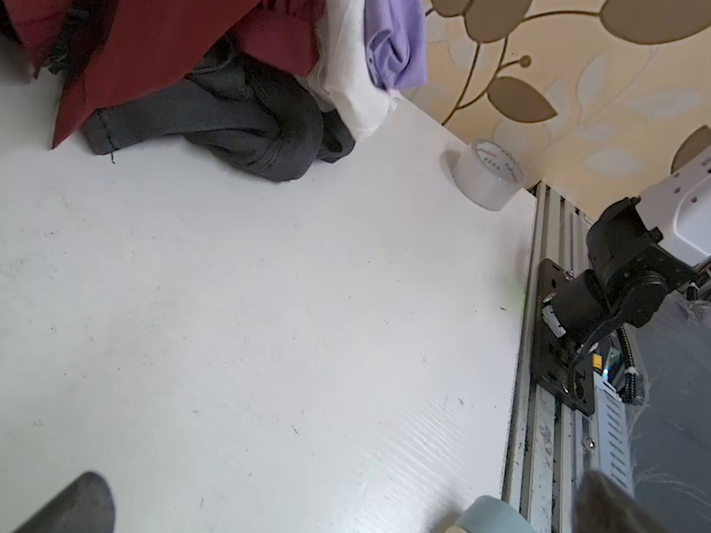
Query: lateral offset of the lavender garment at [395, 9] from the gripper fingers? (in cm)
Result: right: 4.5 centimeters
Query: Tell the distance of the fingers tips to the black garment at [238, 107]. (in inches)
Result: 15.5 inches
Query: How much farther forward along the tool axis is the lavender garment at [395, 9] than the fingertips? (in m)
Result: 0.352 meters
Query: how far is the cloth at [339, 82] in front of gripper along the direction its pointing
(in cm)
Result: 32.8 centimeters
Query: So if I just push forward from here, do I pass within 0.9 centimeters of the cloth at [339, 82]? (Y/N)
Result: N
